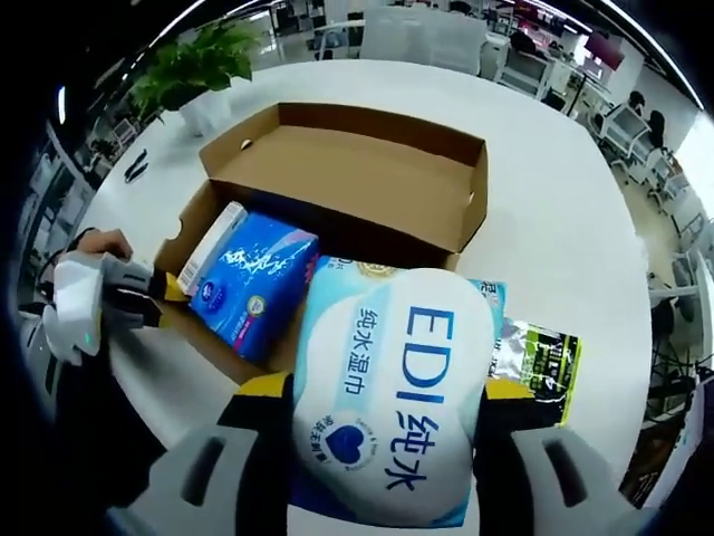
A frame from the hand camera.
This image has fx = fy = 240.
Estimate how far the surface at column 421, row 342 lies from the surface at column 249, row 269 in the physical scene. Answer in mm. Roughly 186mm
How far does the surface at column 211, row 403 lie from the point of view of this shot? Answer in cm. Roughly 20.4cm
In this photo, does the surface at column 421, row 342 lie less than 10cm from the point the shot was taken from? Yep
